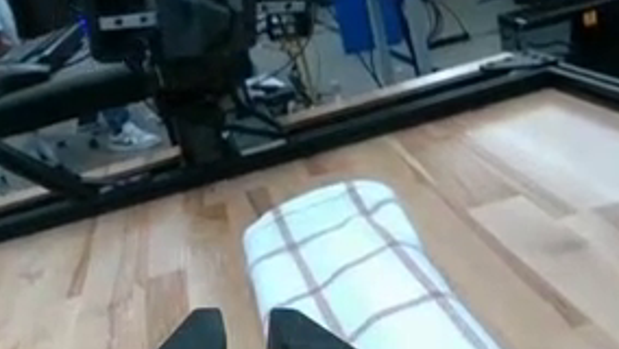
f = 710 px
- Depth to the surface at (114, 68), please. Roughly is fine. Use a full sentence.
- The surface at (114, 68) has a depth from the camera of 1050 millimetres.
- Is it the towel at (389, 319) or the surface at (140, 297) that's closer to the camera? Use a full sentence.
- The nearer to the camera, of the towel at (389, 319) and the surface at (140, 297), is the towel at (389, 319).
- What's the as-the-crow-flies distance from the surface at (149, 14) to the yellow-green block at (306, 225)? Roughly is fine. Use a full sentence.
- I don't see the yellow-green block anywhere in the frame.
